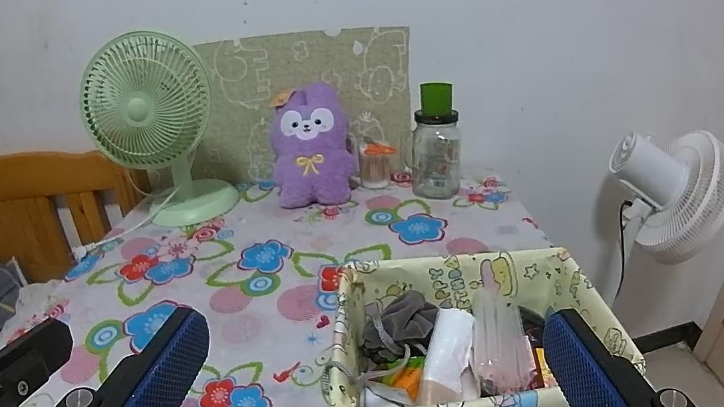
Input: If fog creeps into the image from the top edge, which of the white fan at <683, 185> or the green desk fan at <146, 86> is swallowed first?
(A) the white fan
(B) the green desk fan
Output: (B) the green desk fan
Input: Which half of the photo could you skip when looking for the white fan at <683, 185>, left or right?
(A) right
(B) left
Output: (B) left
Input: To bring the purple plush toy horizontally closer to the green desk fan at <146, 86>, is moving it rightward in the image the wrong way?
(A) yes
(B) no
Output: (A) yes
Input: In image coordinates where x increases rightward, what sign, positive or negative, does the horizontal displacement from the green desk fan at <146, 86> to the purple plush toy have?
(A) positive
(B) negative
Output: (A) positive
